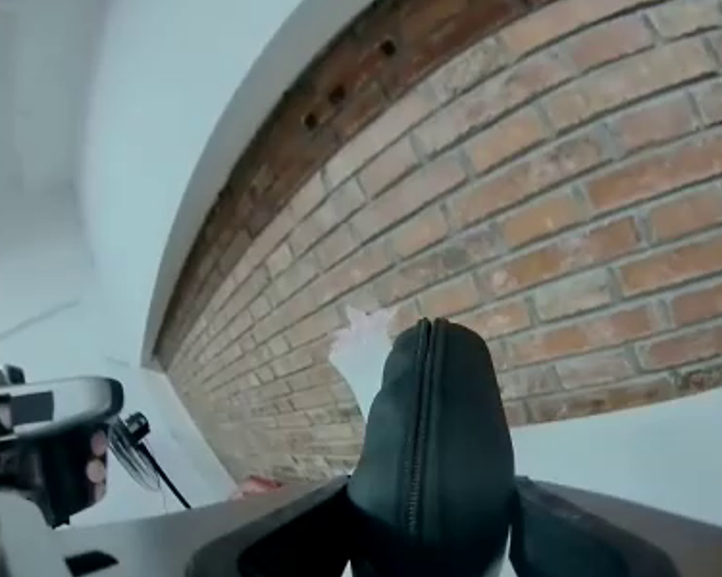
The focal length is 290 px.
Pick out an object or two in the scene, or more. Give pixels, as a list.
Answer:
- zipper (422, 416)

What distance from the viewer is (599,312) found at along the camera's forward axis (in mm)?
312

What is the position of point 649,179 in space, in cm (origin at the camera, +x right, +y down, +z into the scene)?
(33.3, -15.1, 24.0)

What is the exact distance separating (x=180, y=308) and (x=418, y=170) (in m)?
1.297

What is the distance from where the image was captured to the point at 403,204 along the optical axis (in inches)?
18.55

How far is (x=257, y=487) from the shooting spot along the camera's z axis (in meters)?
1.119

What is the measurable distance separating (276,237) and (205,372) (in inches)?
39.92

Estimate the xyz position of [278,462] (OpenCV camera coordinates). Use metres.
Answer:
(-0.406, 0.763, 1.188)

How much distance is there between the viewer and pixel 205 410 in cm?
164.7

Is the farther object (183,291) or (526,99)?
(183,291)

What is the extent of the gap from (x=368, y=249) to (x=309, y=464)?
2.899ft

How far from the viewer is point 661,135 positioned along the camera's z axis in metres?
0.218

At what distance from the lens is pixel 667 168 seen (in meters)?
0.222

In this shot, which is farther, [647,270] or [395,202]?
[395,202]

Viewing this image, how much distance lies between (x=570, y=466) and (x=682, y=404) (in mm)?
170

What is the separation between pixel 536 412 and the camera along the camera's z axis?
0.402m

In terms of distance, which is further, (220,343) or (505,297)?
(220,343)

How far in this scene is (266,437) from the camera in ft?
3.778
